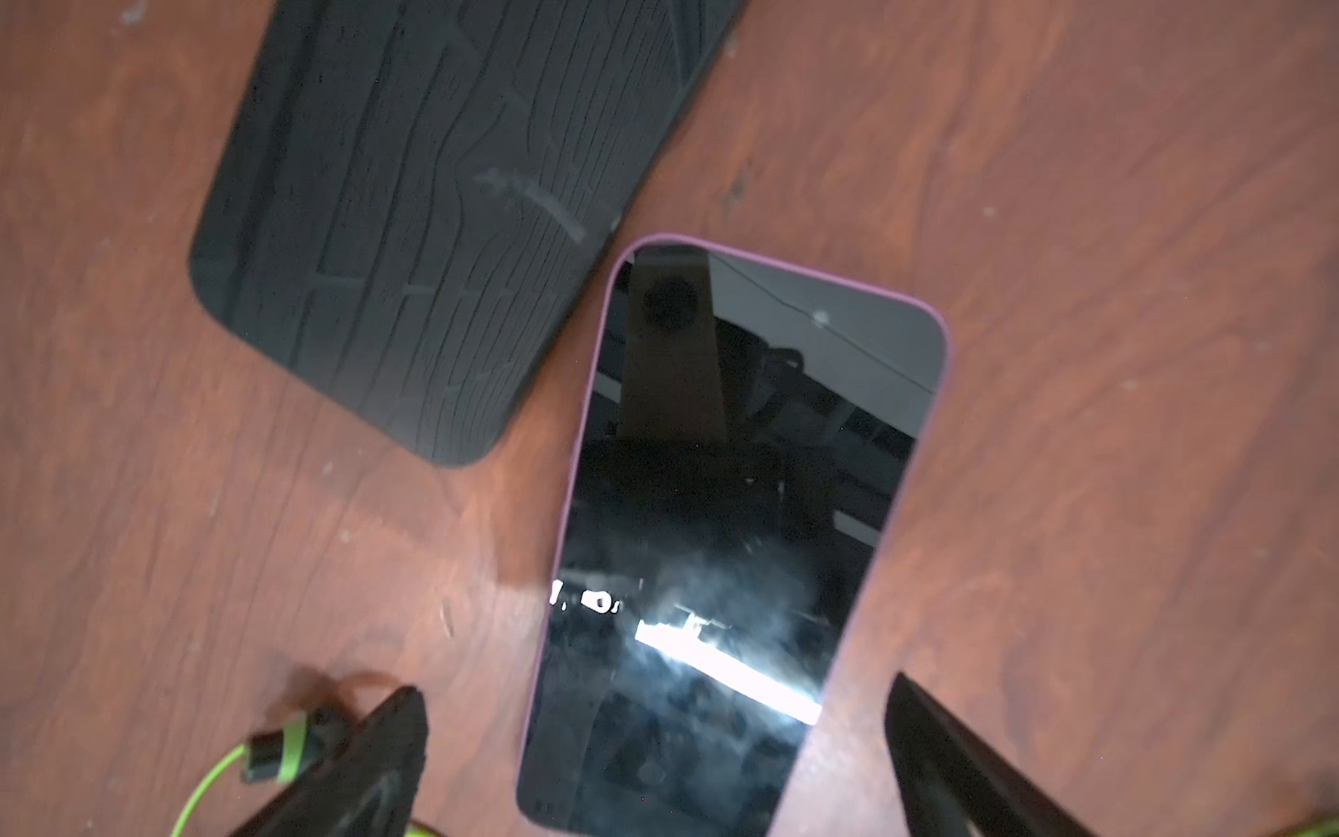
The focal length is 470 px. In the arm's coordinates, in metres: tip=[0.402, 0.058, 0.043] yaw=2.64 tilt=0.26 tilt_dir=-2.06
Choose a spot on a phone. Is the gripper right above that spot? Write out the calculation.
Phone: at (764, 376)
Where the gripper would land: (661, 626)
Offset right in the picture ≈ 0.023 m
Offset up in the picture ≈ 0.057 m
Picture right, in the arm's axes = (cos(yaw), sin(yaw)) = (cos(2.64), sin(2.64)) = (-0.877, 0.481)
Picture up, in the arm's axes = (-sin(yaw), cos(yaw)) = (-0.481, -0.877)
Move = offset right × picture right + offset up × picture up = 0.023 × (-0.877, 0.481) + 0.057 × (-0.481, -0.877) = (-0.048, -0.039) m
Target = tip + move = (0.402, 0.058) + (-0.048, -0.039) = (0.354, 0.019) m
Length of the move = √((-0.048)² + (-0.039)²) = 0.062 m
Lined up (within 0.02 m)? 0.062 ≥ 0.02, so no
